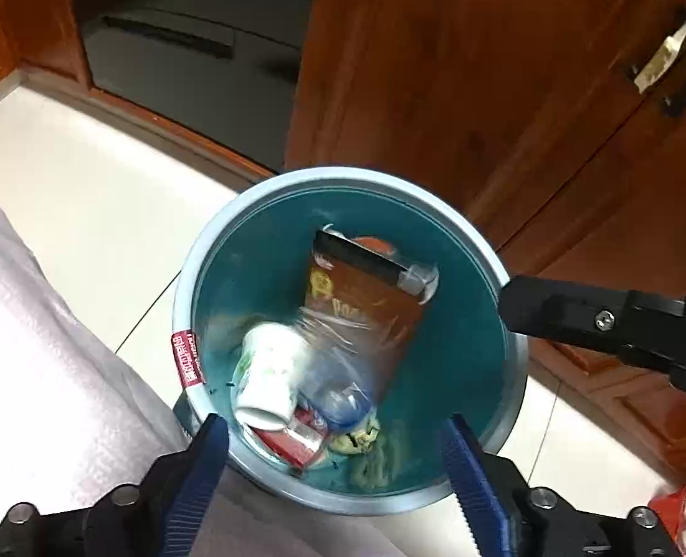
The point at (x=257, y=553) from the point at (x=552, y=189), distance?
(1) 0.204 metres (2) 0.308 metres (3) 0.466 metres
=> 3
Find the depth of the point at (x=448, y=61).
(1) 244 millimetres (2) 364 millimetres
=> 2
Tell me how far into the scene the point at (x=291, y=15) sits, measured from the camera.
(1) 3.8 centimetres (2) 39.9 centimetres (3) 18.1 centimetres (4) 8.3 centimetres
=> 2
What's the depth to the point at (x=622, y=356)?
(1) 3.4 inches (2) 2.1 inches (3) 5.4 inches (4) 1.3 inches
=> 1
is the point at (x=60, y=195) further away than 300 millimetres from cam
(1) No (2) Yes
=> 2
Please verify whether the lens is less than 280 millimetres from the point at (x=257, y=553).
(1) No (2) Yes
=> 2
